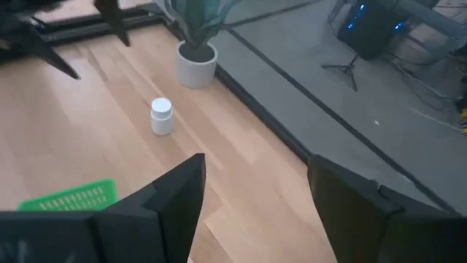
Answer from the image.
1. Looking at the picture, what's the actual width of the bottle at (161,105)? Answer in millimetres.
Best guess: 37 millimetres.
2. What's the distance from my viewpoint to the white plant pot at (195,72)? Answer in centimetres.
That's 53 centimetres.
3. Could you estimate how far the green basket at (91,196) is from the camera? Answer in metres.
That's 0.36 metres.
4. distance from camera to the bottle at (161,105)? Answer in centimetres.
Estimated at 43 centimetres.
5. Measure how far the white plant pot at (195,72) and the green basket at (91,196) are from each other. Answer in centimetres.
~32 centimetres
